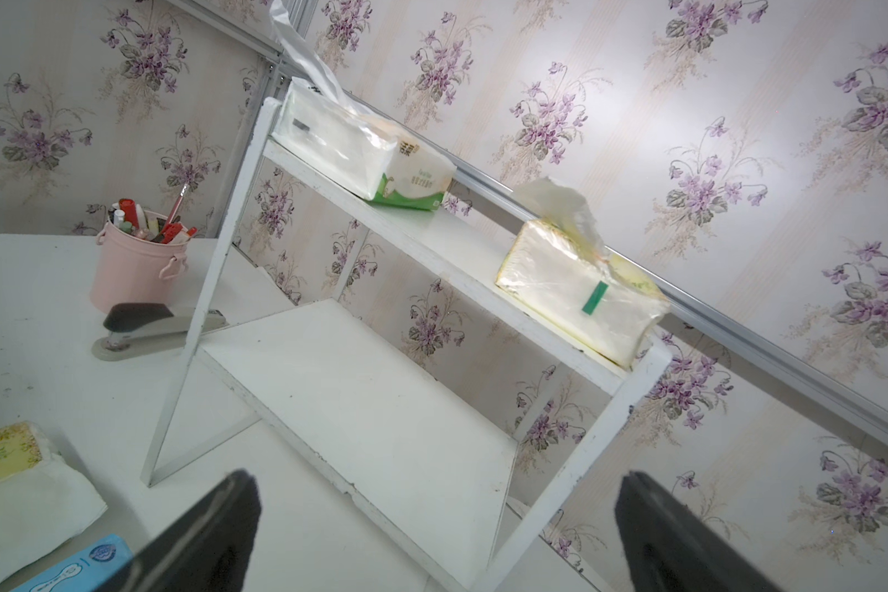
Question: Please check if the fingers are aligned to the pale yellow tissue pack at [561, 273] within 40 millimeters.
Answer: no

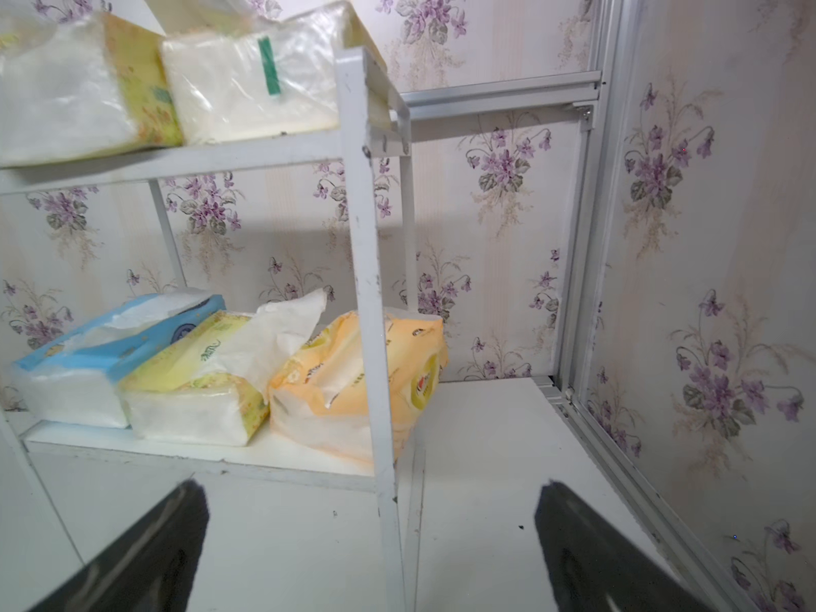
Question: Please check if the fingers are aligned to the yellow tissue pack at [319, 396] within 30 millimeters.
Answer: no

